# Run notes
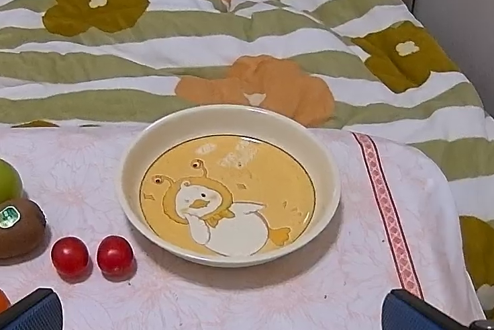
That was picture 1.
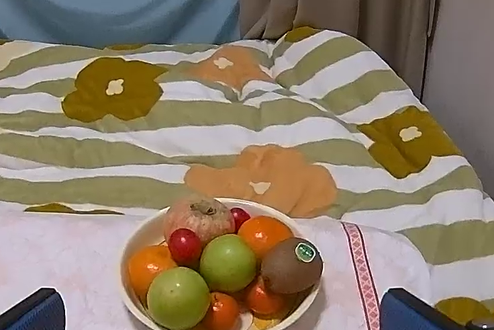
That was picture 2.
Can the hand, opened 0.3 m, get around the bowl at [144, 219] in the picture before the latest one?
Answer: yes
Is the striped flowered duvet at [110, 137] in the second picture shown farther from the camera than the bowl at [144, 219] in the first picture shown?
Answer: yes
